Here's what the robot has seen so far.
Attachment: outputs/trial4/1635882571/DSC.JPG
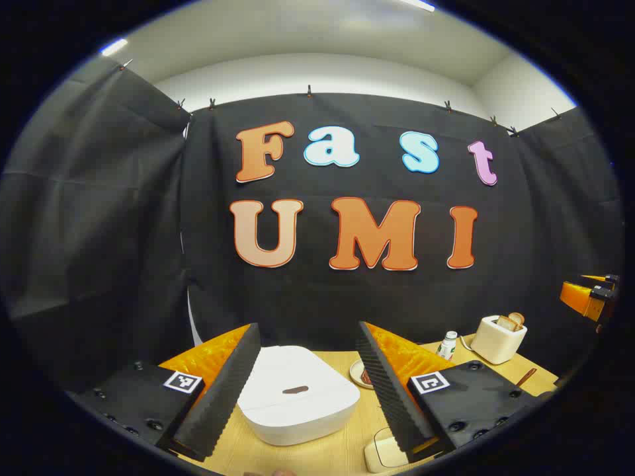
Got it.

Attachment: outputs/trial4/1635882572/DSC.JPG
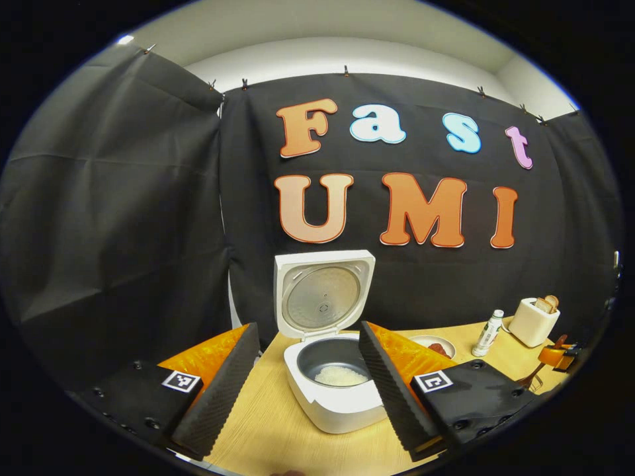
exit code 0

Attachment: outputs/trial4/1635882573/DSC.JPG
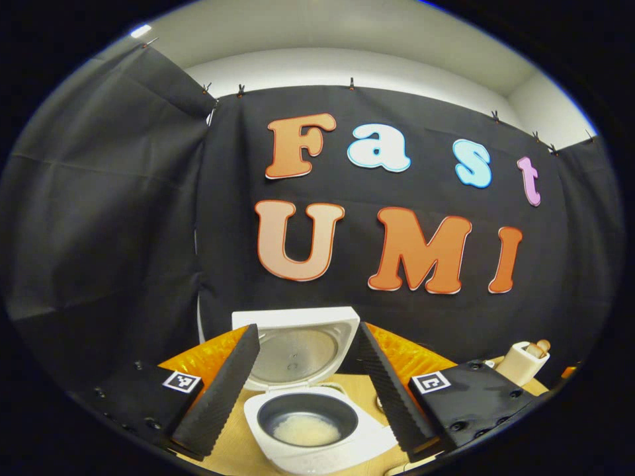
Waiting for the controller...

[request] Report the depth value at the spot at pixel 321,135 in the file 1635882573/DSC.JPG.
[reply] 764 millimeters
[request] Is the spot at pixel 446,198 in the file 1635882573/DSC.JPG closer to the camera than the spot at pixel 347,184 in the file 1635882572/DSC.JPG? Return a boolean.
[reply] true
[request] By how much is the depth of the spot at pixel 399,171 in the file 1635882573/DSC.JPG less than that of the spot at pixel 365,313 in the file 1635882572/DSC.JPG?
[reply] 126 millimeters
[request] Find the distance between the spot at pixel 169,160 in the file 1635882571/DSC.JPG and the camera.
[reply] 810 millimeters
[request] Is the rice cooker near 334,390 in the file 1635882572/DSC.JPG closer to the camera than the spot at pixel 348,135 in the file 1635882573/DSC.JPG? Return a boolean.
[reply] true
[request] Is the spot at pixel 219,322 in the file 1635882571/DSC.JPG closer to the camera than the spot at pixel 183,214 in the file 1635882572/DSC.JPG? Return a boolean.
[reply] false
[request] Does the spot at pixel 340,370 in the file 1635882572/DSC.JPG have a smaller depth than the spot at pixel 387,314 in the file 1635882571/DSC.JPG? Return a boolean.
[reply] true
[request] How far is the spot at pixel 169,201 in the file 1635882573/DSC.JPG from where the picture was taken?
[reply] 661 millimeters
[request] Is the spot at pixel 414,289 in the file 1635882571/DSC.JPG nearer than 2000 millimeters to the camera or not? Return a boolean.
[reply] true
